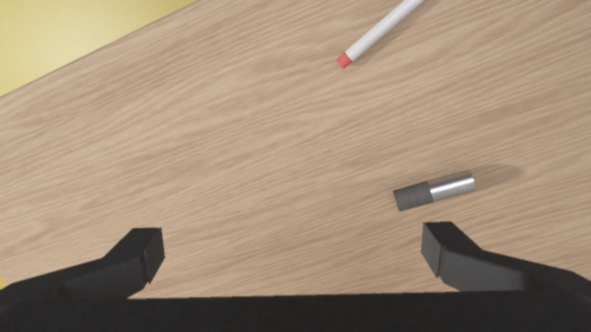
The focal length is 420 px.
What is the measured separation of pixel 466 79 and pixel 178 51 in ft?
0.828

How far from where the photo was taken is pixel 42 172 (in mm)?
434

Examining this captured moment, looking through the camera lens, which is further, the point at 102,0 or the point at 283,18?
the point at 102,0

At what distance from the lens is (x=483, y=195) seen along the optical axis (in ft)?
1.296

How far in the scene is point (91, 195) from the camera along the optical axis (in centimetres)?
43.9

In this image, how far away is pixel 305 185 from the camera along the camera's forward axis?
410mm

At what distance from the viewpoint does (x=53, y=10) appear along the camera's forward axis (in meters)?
1.230

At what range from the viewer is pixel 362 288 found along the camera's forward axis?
447mm

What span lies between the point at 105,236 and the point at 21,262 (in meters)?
0.116

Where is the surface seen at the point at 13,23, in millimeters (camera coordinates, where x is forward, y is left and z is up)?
(1256, 845, 427)

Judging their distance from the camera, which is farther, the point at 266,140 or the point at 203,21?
the point at 266,140

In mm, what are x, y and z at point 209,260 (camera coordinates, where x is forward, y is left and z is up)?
(454, 93, -102)

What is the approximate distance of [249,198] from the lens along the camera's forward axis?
0.421 meters

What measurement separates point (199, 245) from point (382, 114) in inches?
9.26

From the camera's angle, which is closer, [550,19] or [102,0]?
[550,19]

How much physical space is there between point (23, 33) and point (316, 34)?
49.94 inches

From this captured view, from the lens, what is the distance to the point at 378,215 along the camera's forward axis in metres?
0.414
